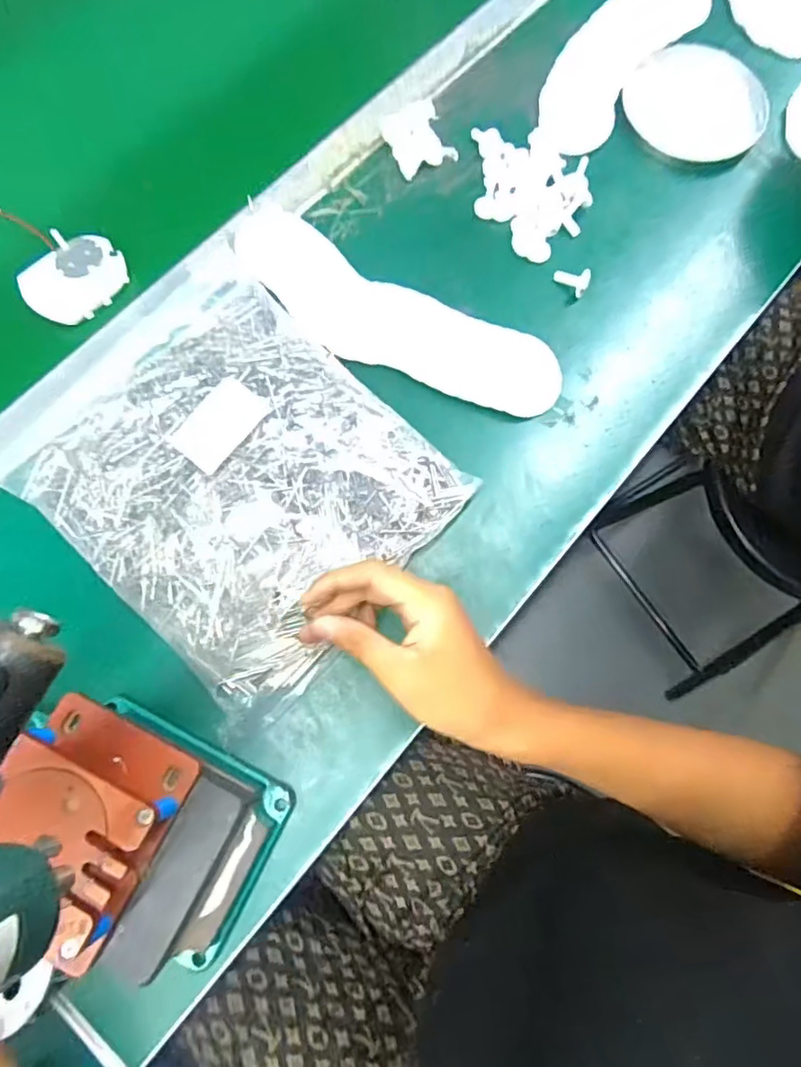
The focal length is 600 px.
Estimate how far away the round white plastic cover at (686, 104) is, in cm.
54.9
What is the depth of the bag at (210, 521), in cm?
41.6
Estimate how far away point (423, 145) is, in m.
0.51
